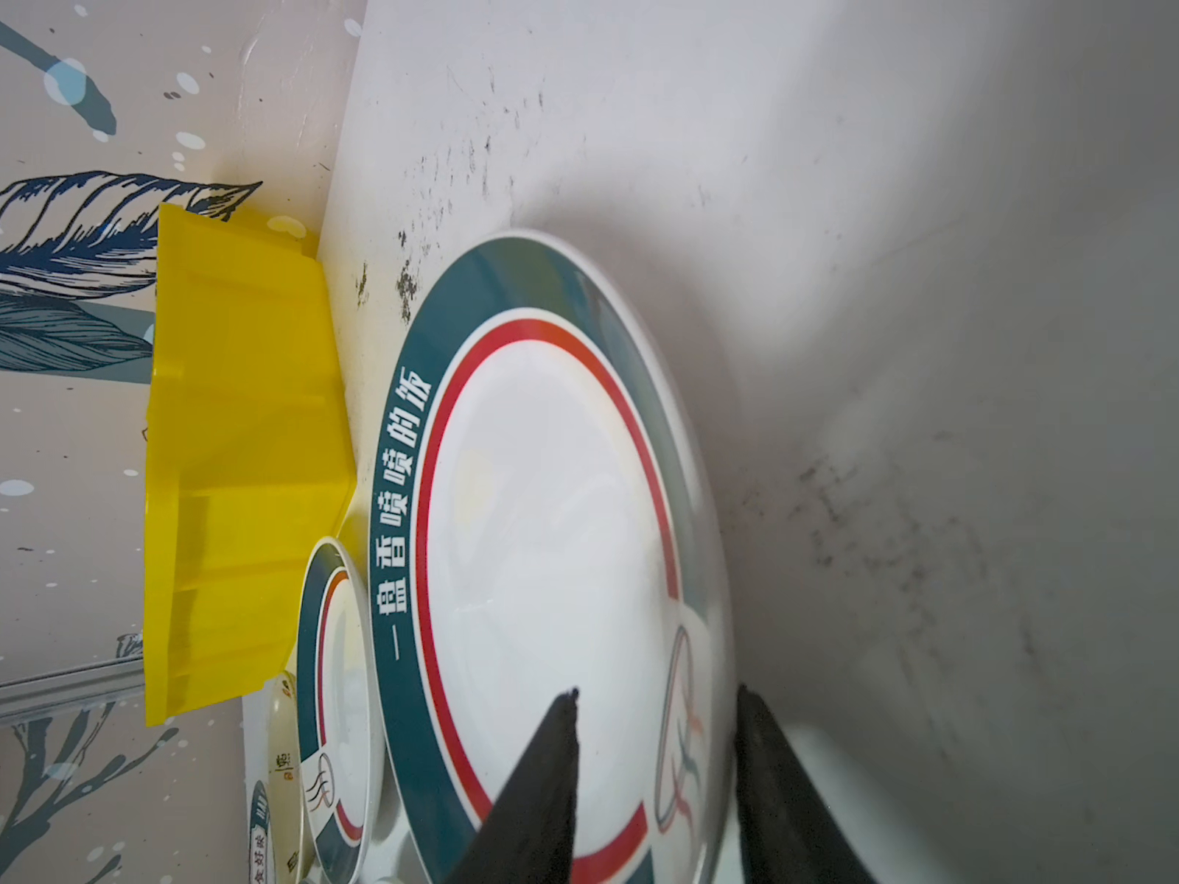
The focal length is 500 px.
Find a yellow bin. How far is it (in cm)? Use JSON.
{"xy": [248, 425], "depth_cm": 30.0}
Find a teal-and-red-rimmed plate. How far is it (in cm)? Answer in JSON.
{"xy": [548, 581], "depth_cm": 15.2}
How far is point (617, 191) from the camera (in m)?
0.141
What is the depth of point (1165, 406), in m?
0.062
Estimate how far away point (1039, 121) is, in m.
0.072
